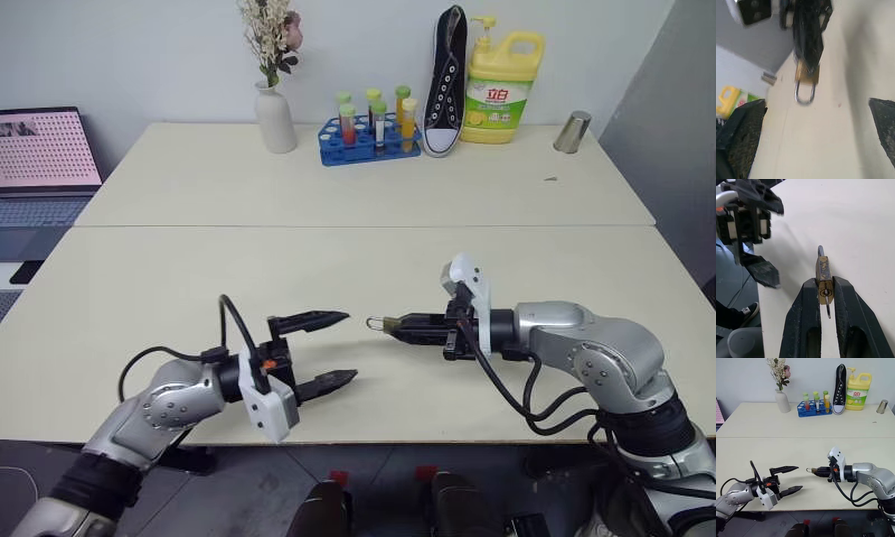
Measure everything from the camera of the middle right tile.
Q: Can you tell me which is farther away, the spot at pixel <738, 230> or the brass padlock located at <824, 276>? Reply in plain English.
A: I think the spot at pixel <738, 230>.
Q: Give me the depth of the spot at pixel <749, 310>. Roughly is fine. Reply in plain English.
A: Depth: 1048 mm.
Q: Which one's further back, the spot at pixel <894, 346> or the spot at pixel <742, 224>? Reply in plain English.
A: My answer is the spot at pixel <742, 224>.
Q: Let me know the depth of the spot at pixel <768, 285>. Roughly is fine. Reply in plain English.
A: 143 mm from the camera.
